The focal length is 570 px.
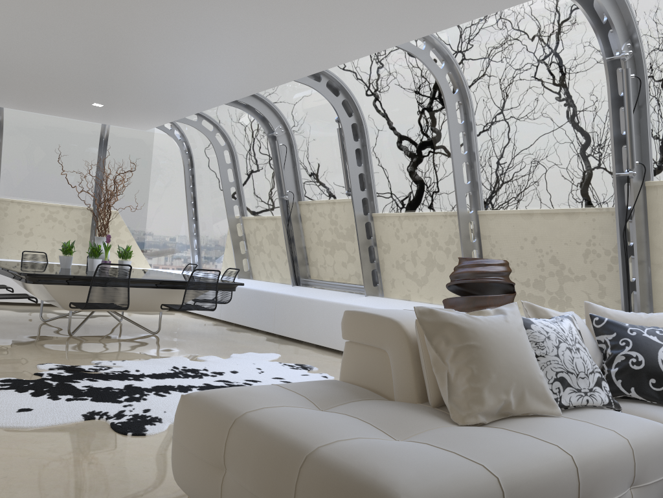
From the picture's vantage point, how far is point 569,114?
492 cm

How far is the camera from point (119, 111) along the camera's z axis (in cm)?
773

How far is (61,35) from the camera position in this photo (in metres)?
5.08

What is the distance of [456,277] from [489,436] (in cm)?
277

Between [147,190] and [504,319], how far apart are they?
8794mm

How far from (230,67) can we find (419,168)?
7.45 feet

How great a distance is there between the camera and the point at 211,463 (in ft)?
7.35

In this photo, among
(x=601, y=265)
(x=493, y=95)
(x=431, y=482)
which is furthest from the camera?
(x=493, y=95)

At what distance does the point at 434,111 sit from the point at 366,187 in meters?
1.34

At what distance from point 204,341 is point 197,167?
13.8 feet

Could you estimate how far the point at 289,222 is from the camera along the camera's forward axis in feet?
26.7

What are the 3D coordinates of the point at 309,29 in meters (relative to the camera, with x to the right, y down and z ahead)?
(-0.17, -1.72, 4.52)

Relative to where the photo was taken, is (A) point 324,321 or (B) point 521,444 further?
(A) point 324,321

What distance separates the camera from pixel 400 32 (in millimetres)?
4437

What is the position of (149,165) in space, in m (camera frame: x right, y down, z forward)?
(-3.23, -1.48, 10.20)

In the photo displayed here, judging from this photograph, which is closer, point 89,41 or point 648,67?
point 648,67

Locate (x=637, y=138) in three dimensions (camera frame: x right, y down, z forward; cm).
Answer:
(238, -86, 446)

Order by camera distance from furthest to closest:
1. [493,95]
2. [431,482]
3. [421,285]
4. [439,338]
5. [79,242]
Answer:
[79,242] → [421,285] → [493,95] → [439,338] → [431,482]

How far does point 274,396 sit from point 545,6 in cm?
376

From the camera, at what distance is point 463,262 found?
4.84 m

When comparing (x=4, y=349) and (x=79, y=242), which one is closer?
(x=4, y=349)

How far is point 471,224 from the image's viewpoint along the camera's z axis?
596 centimetres

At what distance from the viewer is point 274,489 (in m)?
1.91
